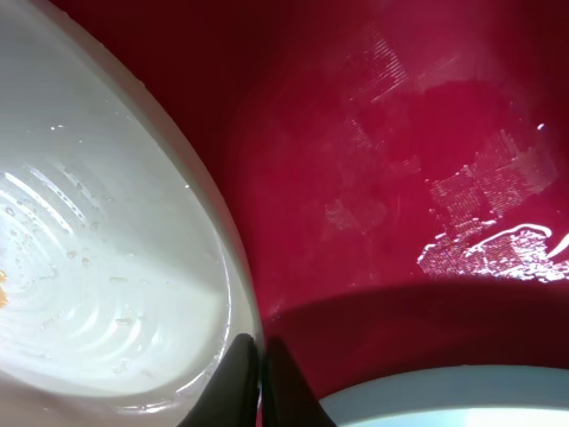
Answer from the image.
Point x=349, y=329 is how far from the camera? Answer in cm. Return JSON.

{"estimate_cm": 11.1}

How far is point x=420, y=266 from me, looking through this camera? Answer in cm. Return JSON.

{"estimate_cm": 9.6}

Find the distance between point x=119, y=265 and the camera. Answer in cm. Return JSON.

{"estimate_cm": 11.1}

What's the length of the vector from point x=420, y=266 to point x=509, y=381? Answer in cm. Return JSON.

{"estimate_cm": 3.4}

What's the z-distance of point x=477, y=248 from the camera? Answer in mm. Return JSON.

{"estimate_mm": 90}

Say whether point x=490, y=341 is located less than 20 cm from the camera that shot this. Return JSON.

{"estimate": true}

